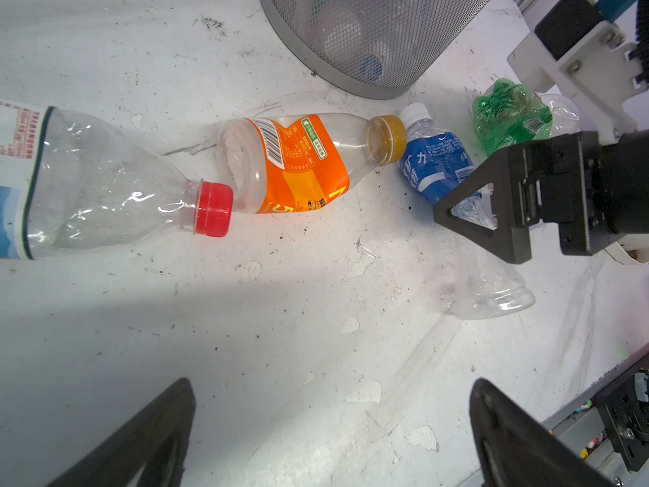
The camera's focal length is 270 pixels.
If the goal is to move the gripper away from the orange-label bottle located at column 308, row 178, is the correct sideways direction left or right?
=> Right
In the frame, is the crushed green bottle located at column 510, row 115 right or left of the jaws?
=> Right
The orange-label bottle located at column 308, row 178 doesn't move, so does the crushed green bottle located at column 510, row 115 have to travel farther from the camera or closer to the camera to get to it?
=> Closer
